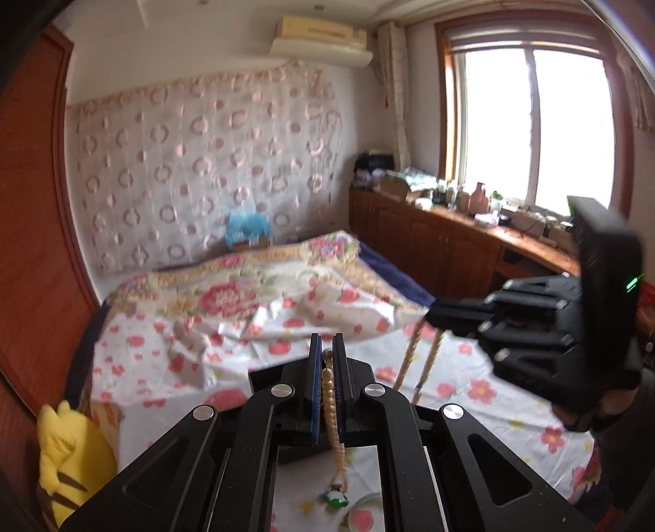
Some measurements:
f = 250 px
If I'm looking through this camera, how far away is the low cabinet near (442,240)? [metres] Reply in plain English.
The camera depth at the low cabinet near (442,240) is 1.46 metres.
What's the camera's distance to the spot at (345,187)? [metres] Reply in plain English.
Relative to the camera, the spot at (345,187) sits at a depth of 2.22 metres.
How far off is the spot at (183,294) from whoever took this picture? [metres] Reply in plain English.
The camera's distance to the spot at (183,294) comes out to 1.07 metres.
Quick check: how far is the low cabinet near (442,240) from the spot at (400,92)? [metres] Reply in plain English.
The low cabinet near (442,240) and the spot at (400,92) sit about 1.37 metres from each other.
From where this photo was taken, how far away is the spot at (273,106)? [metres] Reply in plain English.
From the viewpoint of this photo, the spot at (273,106) is 1.62 metres away.
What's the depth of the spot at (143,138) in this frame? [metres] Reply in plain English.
Looking through the camera, the spot at (143,138) is about 1.26 metres away.
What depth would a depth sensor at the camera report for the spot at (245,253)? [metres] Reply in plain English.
In camera coordinates, the spot at (245,253) has a depth of 1.39 metres.
